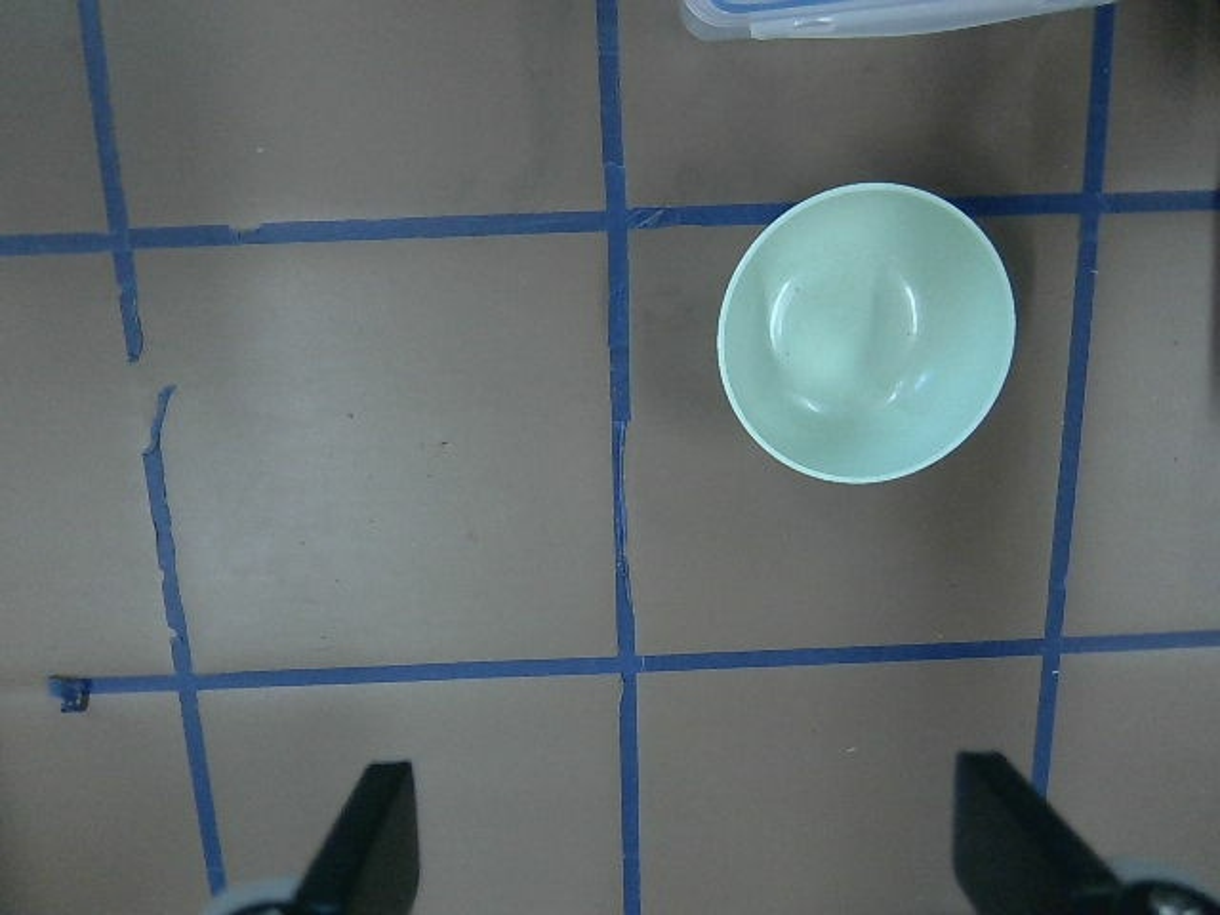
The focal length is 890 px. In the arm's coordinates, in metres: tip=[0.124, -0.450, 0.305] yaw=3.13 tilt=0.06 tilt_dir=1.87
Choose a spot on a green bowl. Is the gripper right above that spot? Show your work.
Green bowl: pixel (866, 334)
Where the gripper would land: (627, 471)
Gap right in the picture ≈ 0.122 m
Gap up in the picture ≈ 0.069 m
Picture right, in the arm's axes = (cos(yaw), sin(yaw)) = (cos(3.13), sin(3.13)) = (-1.000, 0.012)
Picture up, in the arm's axes = (-sin(yaw), cos(yaw)) = (-0.012, -1.000)
Move = gap right × picture right + gap up × picture up = 0.122 × (-1.000, 0.012) + 0.069 × (-0.012, -1.000) = (-0.123, -0.068) m
Goal = tip + move = (0.124, -0.450) + (-0.123, -0.068) = (0.001, -0.518) m
Length of the move = √((-0.123)² + (-0.068)²) = 0.141 m
Lined up (within 0.02 m)? 0.141 ≥ 0.02, so no
